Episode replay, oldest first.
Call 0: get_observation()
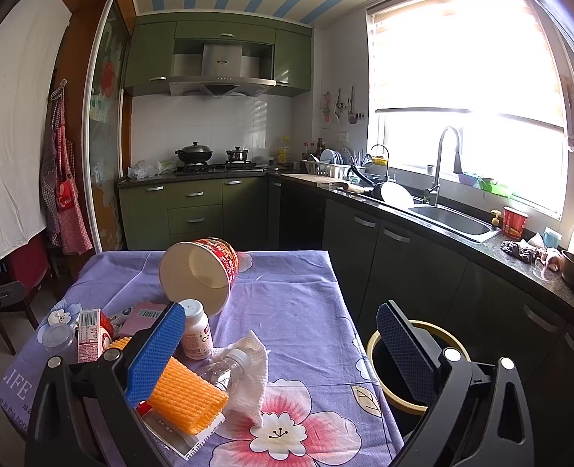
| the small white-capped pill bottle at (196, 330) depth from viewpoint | 27 centimetres. |
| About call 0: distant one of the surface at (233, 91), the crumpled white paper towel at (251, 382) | The surface at (233, 91). |
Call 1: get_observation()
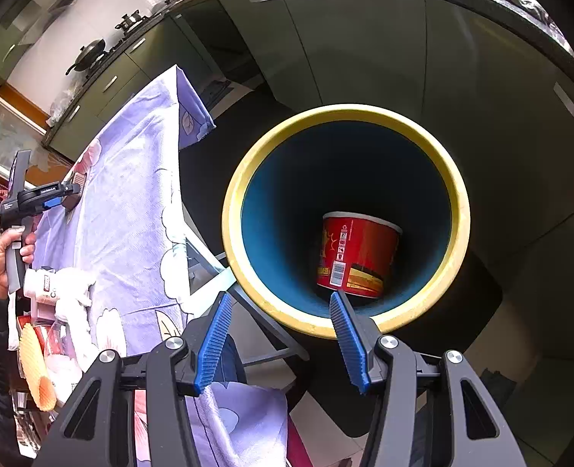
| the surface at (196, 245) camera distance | 41 centimetres. |
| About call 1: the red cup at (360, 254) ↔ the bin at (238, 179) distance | 18 centimetres. |
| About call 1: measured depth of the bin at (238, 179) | 24 centimetres. |
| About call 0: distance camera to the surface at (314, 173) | 175 centimetres. |
